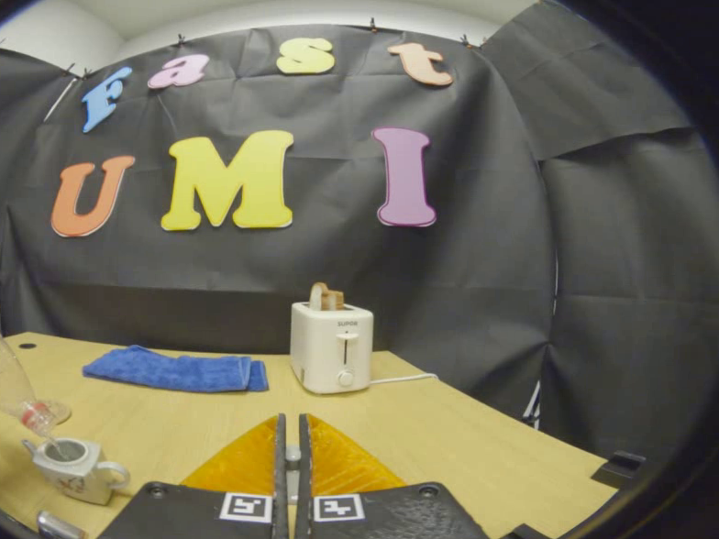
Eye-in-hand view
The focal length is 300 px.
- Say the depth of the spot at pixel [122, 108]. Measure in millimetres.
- 636 millimetres
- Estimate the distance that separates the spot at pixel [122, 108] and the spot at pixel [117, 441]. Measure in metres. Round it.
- 1.14 metres
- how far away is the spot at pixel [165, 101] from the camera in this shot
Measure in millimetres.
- 670 millimetres
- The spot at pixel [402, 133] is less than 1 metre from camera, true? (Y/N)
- Y
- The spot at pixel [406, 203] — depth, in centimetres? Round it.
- 72 centimetres
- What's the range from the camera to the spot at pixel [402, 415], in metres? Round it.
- 0.41 metres
